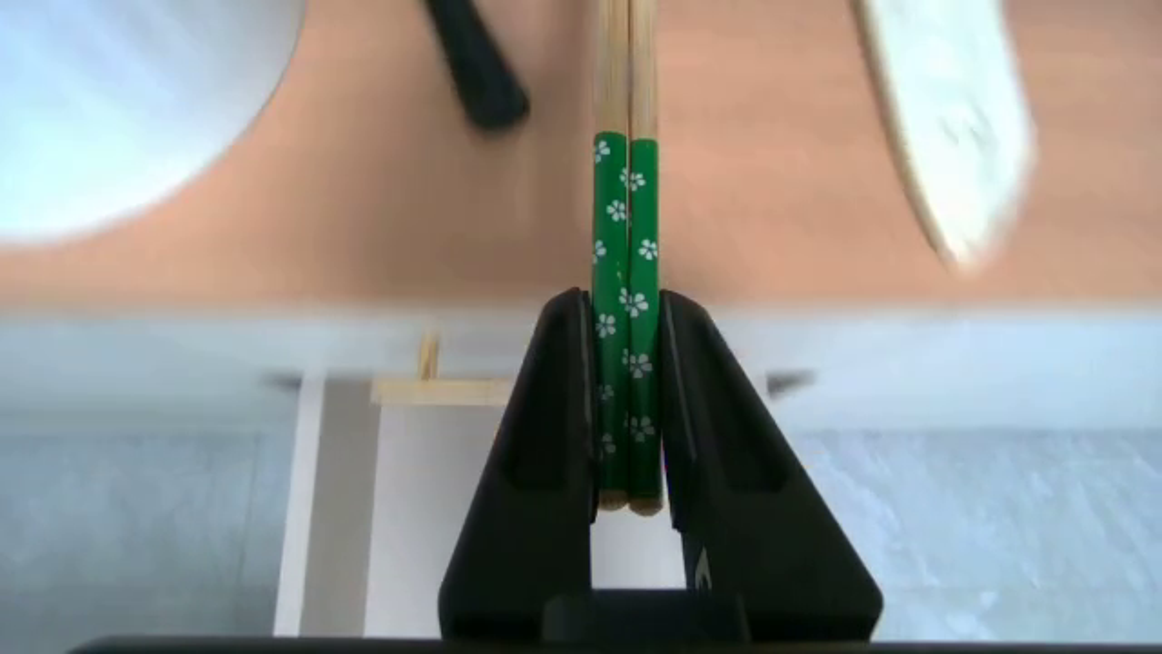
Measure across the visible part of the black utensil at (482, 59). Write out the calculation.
Real size ~ 1.8 cm
Endpoints: (450, 71), (501, 52)
Size in the image = sqrt((501 - 450)**2 + (71 - 52)**2) = 54 px
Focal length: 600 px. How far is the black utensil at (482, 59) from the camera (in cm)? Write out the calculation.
Distance from the camera = focal length * real size / size in the image = 600 * 1.8 / 54 = 20.0 cm
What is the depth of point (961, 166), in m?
0.20
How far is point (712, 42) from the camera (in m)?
0.22
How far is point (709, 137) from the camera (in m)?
0.21
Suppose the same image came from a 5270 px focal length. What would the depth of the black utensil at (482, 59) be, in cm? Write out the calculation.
Distance from the camera = focal length * real size / size in the image = 5270 * 1.8 / 54 = 175.7 cm
